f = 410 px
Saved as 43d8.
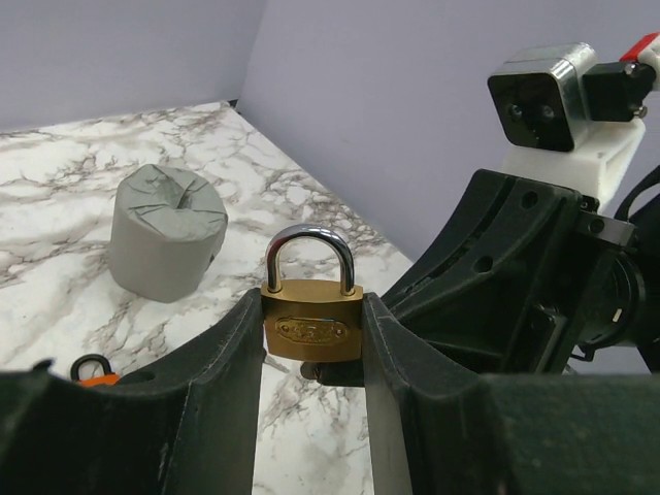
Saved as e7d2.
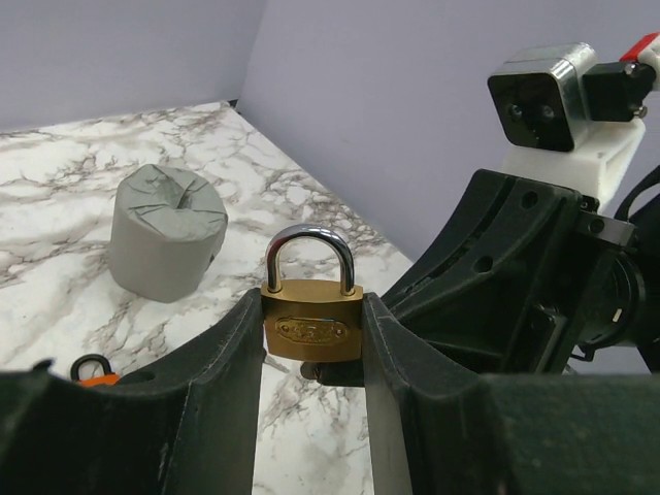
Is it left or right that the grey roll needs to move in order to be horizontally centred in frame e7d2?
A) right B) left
A
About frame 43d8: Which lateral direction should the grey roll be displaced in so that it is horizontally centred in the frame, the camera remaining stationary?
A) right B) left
A
